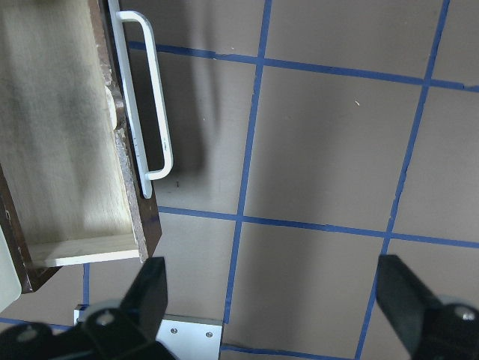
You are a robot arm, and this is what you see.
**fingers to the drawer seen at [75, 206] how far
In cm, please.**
Estimated at 33.3 cm.

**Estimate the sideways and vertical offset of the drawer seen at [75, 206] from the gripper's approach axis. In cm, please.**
You'd move 21.8 cm to the left and 4.7 cm down.

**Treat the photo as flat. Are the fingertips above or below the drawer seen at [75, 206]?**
In the photo, the fingertips are below the drawer seen at [75, 206].

